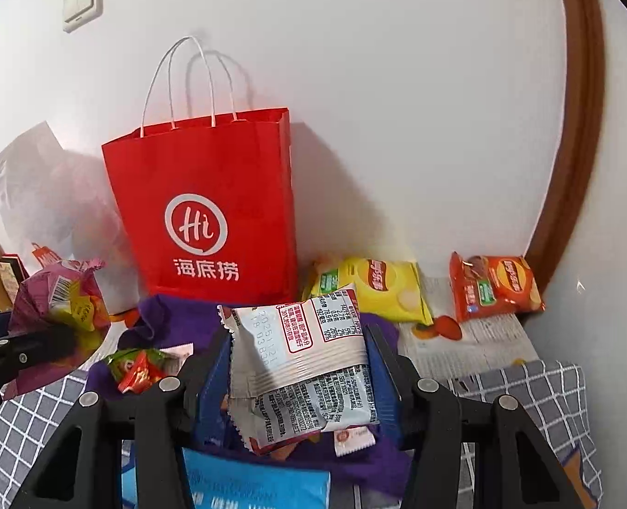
the yellow chip bag at 372,285 vs the white snack packet at 303,359, which is further away
Answer:
It's the yellow chip bag.
Give me the range from the camera to the spot at pixel 246,346.
Answer:
Close to 108 millimeters.
Depth difference? the orange chip bag at 492,289 vs. the spot at pixel 388,453.
Answer:
187 millimeters more distance.
What distance is the purple cloth at 183,317 from the camera at?
Answer:
I'd say 379 millimeters.
